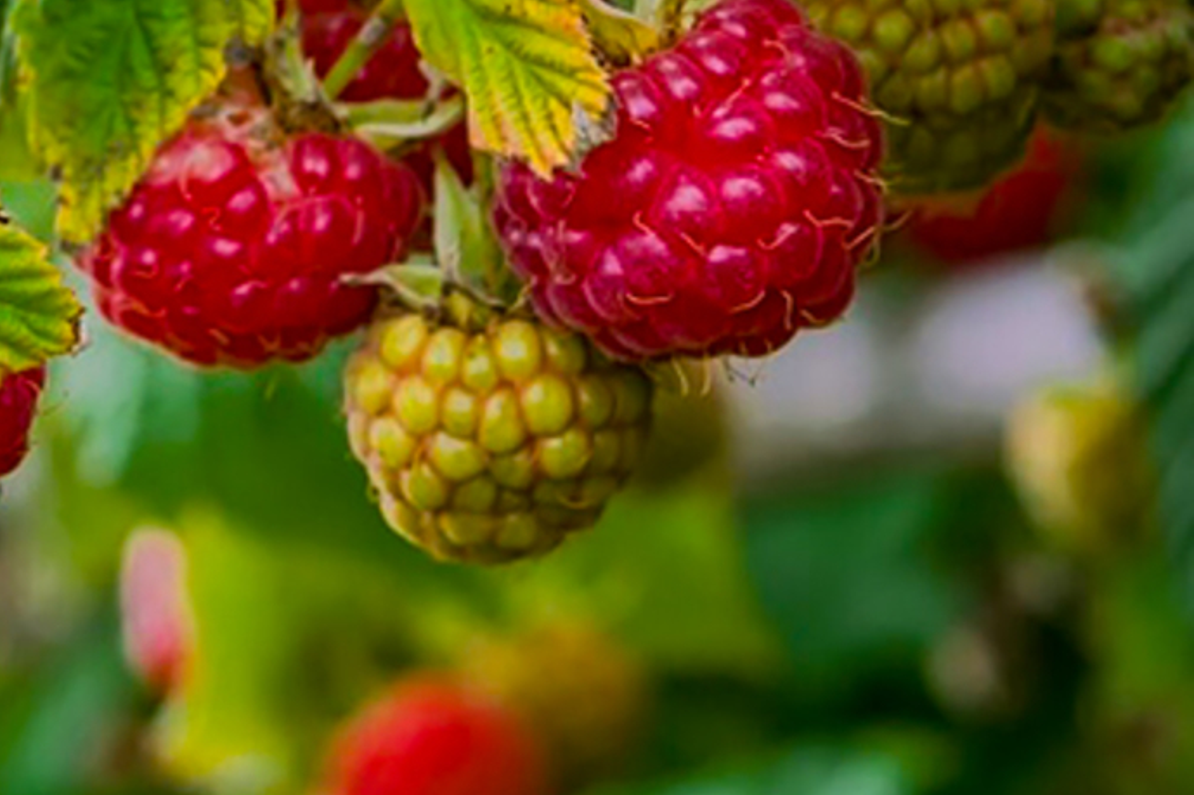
The distance between the lens and the unripe green raspberry at pixel (493, 432) is 25.9 cm.
The real-world width of the dark red raspberry at pixel (707, 193) is close to 2.0 cm.
The estimated width of the unripe green raspberry at pixel (493, 432) is 1.5 cm.
The depth at the dark red raspberry at pixel (707, 193) is 25.3 cm.
